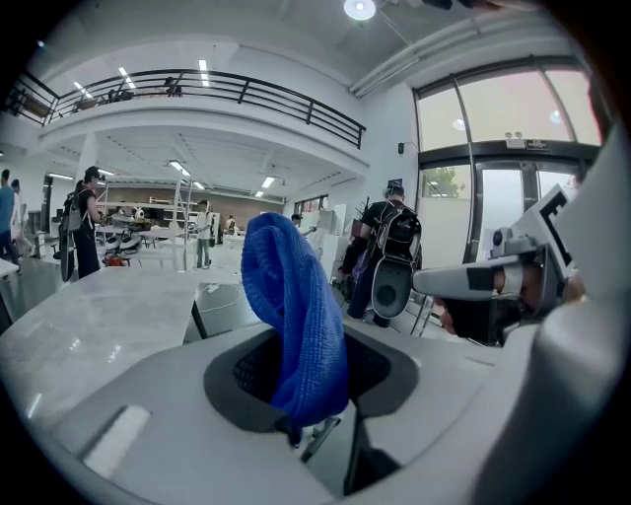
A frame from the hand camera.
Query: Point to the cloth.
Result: (294, 326)
